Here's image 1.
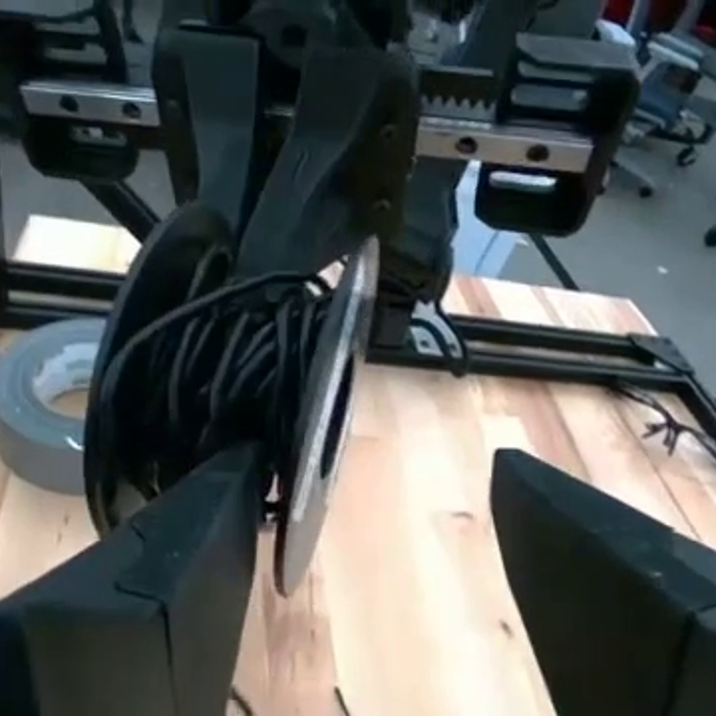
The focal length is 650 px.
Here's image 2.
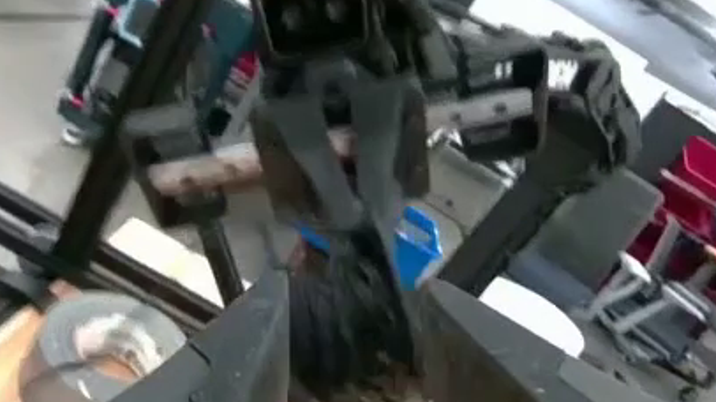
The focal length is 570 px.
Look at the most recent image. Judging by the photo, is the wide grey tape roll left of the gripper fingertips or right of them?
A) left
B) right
A
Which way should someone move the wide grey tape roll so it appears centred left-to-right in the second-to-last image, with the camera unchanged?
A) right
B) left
A
